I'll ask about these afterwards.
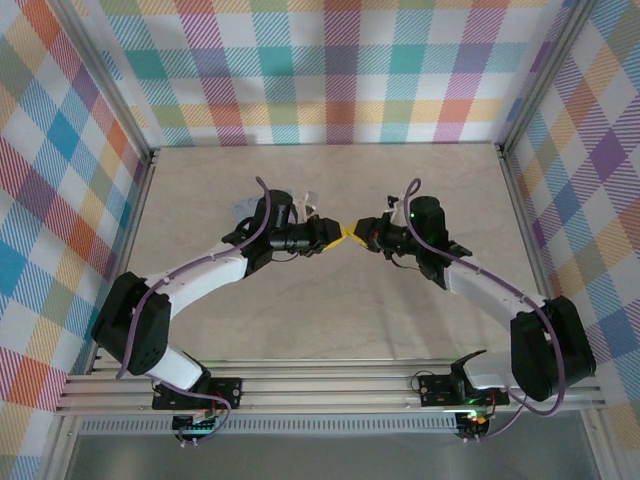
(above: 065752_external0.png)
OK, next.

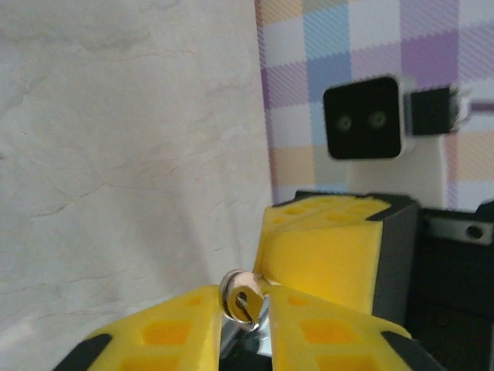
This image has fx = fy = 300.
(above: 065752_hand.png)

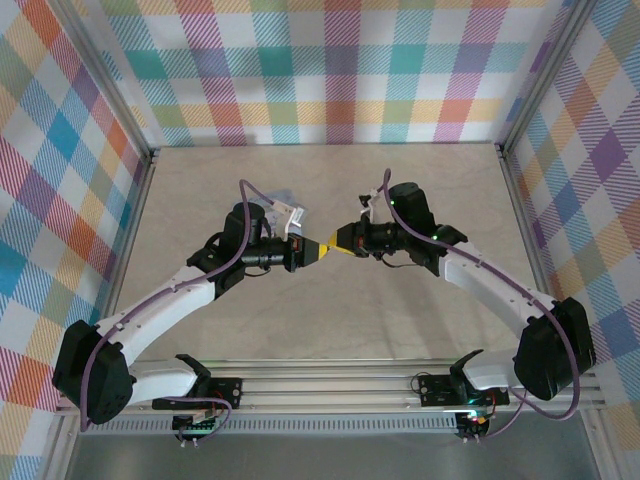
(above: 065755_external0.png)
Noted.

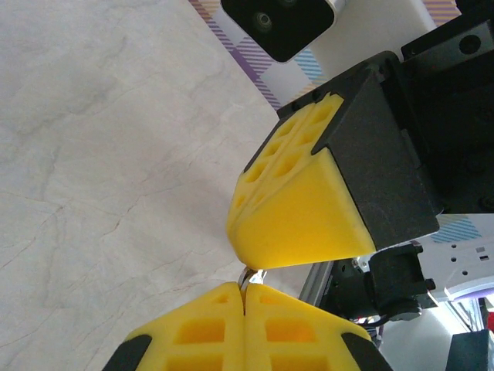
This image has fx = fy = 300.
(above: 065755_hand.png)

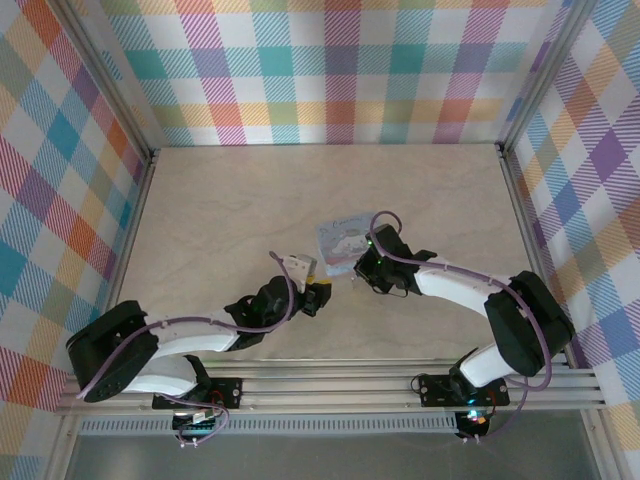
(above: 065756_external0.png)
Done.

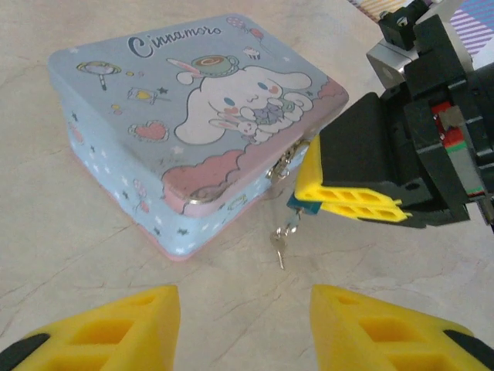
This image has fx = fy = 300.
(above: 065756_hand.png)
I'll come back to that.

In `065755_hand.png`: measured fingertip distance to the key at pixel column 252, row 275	0.008 m
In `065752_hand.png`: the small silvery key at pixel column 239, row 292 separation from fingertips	0.009 m
